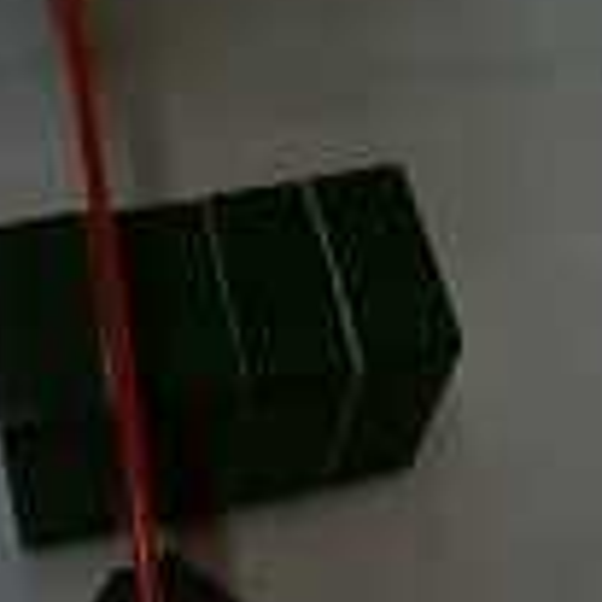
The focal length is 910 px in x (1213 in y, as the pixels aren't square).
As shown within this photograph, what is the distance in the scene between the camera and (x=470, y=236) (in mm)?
242

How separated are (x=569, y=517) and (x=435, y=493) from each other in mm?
29

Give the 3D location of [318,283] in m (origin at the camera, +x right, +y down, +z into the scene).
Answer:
(0.003, -0.002, 0.169)

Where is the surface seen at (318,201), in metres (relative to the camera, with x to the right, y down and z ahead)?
(0.003, -0.014, 0.179)

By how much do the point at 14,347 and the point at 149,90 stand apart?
0.11 metres

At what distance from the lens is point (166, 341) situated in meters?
0.16

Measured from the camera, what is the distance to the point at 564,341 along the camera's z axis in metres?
0.23

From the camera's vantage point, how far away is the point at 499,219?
24.6 centimetres

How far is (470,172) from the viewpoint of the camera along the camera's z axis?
25.2 cm

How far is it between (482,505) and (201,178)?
93 millimetres

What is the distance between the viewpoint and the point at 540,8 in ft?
0.95

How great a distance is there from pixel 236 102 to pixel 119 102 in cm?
3.2

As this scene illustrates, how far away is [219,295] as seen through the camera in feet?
0.54

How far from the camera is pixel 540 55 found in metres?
0.28

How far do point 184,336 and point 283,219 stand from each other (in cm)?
2.9

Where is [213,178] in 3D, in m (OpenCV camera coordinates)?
(-0.023, -0.023, 0.237)

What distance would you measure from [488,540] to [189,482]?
0.221ft

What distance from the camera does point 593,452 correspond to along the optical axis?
0.702ft
